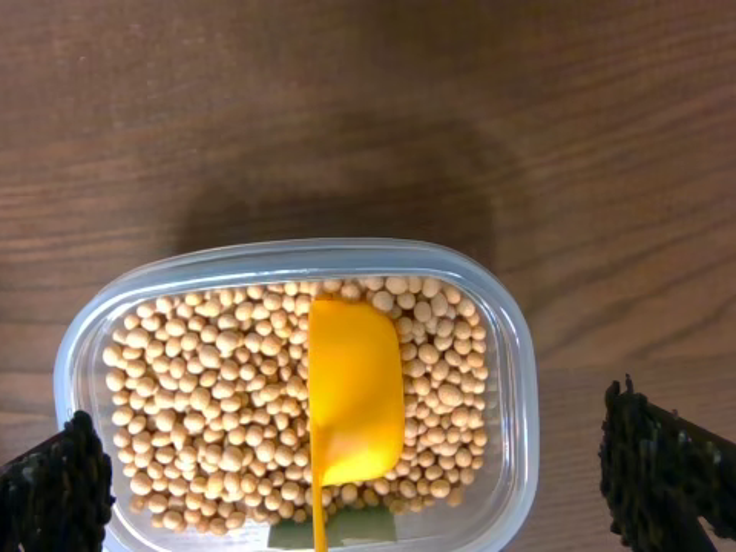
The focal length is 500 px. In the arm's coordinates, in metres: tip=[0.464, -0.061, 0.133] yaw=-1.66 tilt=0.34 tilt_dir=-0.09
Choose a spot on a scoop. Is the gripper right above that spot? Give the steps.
Scoop: pixel (354, 358)
Spot straight below the gripper: (339, 361)
Gap right in the picture ~ 0.005 m
Gap up in the picture ~ 0.000 m
Picture right, in the arm's axes = (cos(yaw), sin(yaw)) = (cos(-1.66), sin(-1.66)) = (-0.089, -0.996)
Picture up, in the arm's axes = (-sin(yaw), cos(yaw)) = (0.996, -0.089)
Move = gap right * picture right + gap up * picture up = 0.005 * (-0.089, -0.996) + 0.000 * (0.996, -0.089) = (0.000, -0.005) m
New position = tip + move = (0.464, -0.061) + (0.000, -0.005) = (0.464, -0.066) m
Length of the move = sqrt(0.000**2 + (-0.005)**2) = 0.005 m
Lined up (within 0.02 m)? 0.005 < 0.02, so yes
